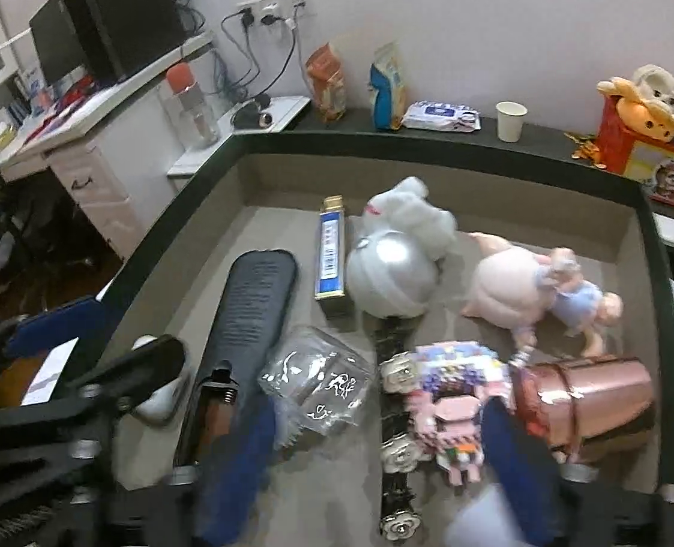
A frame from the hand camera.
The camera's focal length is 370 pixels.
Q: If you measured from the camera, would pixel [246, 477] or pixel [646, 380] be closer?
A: pixel [246, 477]
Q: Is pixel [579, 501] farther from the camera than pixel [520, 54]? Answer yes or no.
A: no
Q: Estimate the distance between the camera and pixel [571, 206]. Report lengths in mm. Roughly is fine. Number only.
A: 190
